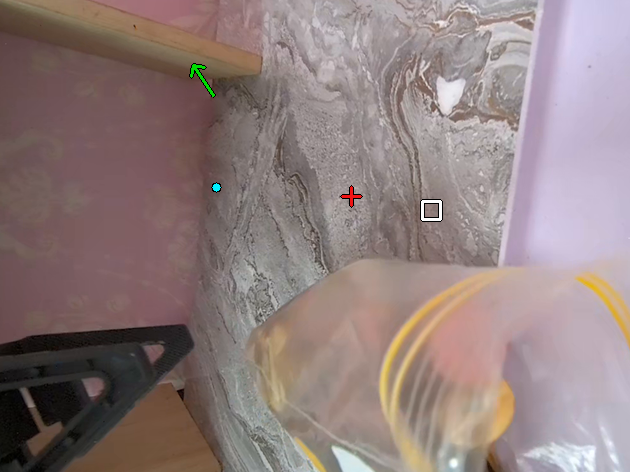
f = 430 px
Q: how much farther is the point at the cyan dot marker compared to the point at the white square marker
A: 291 millimeters
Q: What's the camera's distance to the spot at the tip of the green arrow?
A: 465 millimeters
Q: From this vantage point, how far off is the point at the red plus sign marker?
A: 292 millimeters
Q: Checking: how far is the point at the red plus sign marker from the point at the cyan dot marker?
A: 257 millimeters
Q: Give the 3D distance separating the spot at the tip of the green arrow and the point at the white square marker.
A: 327 millimeters
